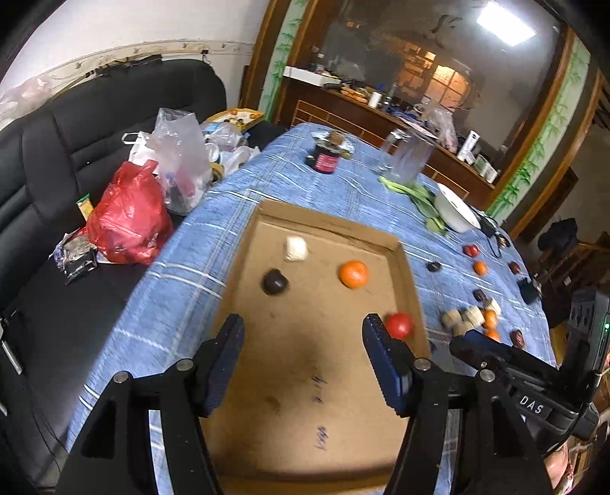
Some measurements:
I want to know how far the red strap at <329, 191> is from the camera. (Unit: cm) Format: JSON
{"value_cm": null}

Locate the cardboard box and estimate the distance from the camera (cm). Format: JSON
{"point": [324, 381], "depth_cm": 19.4}

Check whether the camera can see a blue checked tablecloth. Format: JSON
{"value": true}

